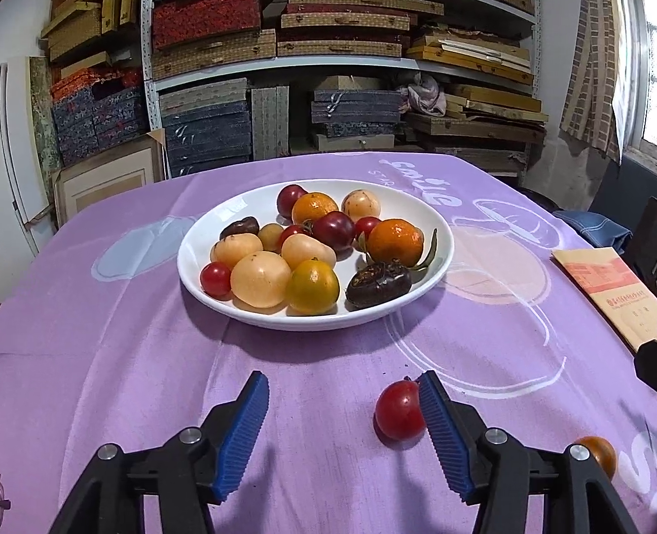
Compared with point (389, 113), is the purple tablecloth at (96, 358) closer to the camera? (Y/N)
Y.
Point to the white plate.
(195, 243)
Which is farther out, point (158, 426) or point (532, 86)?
Of point (158, 426) and point (532, 86), the camera is farther from point (532, 86).
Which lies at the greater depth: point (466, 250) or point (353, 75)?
Of point (466, 250) and point (353, 75), the camera is farther from point (353, 75).
